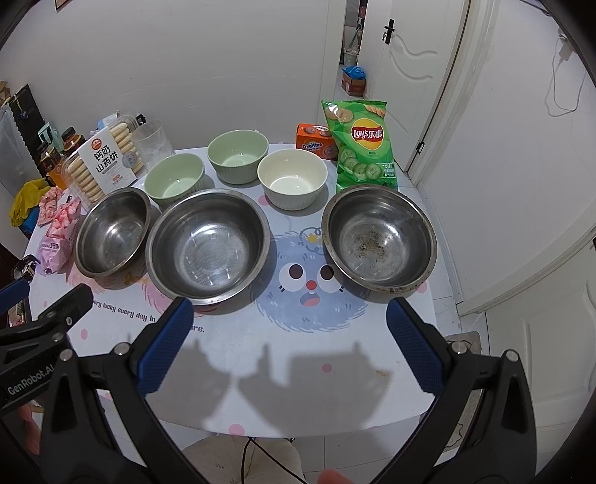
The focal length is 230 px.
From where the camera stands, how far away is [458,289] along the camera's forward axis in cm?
98.8

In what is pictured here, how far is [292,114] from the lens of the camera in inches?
38.09

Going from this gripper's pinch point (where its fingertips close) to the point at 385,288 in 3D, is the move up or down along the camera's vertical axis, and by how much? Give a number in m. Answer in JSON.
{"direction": "down", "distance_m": 0.031}

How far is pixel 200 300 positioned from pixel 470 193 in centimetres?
122.4

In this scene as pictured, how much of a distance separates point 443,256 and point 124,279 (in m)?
1.46

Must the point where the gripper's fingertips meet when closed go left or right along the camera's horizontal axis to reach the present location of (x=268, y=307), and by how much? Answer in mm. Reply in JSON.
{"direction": "left", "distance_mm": 29}

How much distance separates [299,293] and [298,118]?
0.93 metres

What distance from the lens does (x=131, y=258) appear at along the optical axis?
0.27 metres

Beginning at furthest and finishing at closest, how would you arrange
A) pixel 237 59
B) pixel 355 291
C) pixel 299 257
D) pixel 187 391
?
pixel 237 59, pixel 299 257, pixel 355 291, pixel 187 391

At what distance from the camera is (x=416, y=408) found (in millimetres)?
213

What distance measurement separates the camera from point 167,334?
0.256 feet

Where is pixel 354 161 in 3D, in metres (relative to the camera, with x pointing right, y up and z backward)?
(0.109, 0.123, -0.361)

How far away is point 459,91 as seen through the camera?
73.6cm

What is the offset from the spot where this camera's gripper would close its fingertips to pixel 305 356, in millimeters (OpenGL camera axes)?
(20, -120, -134)

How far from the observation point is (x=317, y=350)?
267mm

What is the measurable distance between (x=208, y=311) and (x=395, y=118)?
170.7cm

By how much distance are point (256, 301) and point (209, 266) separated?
3.52 inches

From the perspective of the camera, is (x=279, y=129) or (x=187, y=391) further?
(x=279, y=129)

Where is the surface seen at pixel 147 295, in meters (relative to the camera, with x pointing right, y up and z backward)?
(-0.218, -0.093, -0.294)

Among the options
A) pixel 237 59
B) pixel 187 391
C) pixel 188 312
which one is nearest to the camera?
pixel 188 312

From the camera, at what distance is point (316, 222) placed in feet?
1.22

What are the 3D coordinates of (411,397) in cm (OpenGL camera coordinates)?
(17.1, -22.7, -22.3)

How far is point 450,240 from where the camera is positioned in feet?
3.50

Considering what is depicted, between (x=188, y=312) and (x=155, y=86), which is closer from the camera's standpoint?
(x=188, y=312)

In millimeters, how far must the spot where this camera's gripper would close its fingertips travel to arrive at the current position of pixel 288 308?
179

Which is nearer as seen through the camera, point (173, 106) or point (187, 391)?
point (187, 391)

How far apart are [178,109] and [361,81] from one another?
1.92 meters
